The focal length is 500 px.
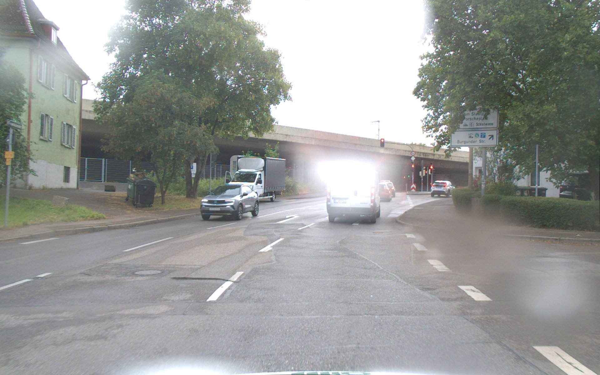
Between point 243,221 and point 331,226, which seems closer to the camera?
point 331,226

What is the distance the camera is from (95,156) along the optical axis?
77469 mm

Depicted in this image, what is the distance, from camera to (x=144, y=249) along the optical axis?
12.4 meters

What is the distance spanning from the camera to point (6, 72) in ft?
85.3

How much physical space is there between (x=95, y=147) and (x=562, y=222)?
196ft

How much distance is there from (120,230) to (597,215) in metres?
16.1

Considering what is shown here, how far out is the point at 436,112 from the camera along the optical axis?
23.8 metres

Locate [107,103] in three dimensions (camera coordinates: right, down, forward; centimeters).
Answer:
(-1221, -475, 3121)

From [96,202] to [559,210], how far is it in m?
21.3

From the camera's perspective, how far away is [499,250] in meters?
12.4

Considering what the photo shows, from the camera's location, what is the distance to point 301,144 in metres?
64.5

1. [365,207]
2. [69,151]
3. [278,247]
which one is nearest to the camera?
[278,247]

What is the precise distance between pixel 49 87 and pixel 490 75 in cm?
2356

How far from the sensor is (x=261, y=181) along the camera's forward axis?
35947mm

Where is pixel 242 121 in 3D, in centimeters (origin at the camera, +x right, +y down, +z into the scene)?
(-438, -424, 3572)

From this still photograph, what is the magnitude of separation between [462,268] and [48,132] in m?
26.4

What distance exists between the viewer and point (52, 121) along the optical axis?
29.2 meters

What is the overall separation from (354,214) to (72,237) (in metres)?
10.4

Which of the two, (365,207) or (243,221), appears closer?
(365,207)

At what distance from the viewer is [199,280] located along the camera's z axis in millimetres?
8226

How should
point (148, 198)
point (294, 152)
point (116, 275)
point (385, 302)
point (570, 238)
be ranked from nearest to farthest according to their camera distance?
point (385, 302) → point (116, 275) → point (570, 238) → point (148, 198) → point (294, 152)

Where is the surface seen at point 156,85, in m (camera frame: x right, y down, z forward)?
(-7.87, -4.97, 26.72)

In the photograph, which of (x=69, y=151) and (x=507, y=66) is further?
(x=69, y=151)
